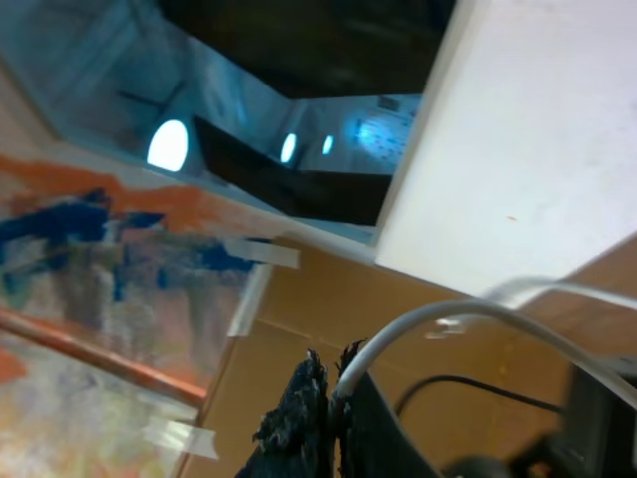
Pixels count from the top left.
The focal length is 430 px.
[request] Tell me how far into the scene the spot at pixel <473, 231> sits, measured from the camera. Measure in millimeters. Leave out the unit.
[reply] 814
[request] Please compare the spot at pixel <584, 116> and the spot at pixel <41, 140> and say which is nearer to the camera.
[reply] spot at pixel <584, 116>
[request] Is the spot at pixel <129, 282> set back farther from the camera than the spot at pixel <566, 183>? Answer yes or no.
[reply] Yes.
